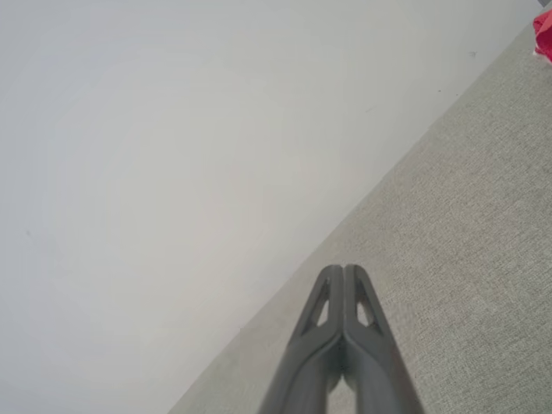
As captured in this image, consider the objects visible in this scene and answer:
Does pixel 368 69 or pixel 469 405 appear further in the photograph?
pixel 368 69

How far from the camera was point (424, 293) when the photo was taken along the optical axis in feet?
0.775

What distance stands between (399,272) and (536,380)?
12.6 cm

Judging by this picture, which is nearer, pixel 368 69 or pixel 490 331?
pixel 490 331

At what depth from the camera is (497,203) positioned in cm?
22.4

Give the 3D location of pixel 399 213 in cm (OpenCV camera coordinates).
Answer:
(10.7, 0.6, 32.3)

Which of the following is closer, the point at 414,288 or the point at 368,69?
the point at 414,288

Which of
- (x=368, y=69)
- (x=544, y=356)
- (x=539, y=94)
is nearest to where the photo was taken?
(x=544, y=356)

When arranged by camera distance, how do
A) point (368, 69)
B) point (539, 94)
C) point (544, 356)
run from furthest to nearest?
point (368, 69) → point (539, 94) → point (544, 356)

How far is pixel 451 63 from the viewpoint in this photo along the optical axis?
500mm

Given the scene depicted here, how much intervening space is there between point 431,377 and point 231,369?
33.4 cm

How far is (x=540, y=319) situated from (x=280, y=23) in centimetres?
44.3

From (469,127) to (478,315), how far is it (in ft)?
0.568

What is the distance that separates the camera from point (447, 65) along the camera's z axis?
0.501m

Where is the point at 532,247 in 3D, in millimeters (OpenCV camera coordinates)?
(136, 22, 186)

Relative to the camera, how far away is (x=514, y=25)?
468 mm

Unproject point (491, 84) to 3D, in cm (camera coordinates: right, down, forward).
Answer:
(18.9, -10.9, 31.3)

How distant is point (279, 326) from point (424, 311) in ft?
0.717

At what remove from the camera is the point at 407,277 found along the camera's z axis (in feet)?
0.854

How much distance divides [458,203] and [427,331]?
95 mm

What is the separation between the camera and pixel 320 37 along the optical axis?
49.2cm

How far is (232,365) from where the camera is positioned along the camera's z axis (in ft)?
1.624

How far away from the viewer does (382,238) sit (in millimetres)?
324
